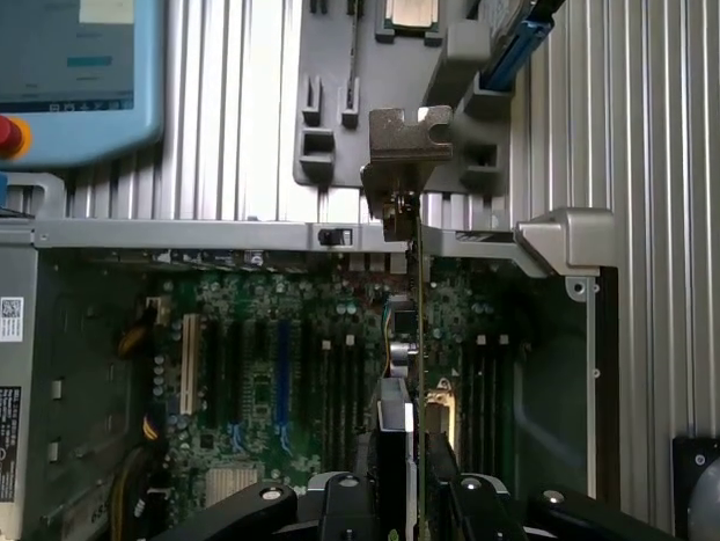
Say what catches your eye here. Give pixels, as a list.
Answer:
- gpu (399,152)

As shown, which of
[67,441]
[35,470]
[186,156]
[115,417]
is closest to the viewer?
[35,470]

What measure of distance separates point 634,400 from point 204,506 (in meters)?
0.413

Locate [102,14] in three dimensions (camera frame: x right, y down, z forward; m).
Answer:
(-0.232, -0.230, 0.409)

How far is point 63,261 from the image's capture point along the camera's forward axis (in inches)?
11.25

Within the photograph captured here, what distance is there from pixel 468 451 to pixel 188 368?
259mm

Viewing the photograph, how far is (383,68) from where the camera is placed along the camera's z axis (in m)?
0.441

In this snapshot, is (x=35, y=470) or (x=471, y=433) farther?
(x=471, y=433)

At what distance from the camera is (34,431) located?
26.3 centimetres

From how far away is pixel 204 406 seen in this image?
0.401 meters

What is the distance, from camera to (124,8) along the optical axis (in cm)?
40.8

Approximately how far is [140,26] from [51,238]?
24.8 cm

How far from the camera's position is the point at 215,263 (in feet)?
1.066

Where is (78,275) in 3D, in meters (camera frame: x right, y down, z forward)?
(-0.188, 0.003, 0.302)

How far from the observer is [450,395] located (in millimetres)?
406

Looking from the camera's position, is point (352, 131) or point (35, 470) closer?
point (35, 470)

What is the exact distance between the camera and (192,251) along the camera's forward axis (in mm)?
296

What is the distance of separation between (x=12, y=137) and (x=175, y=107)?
0.135 m
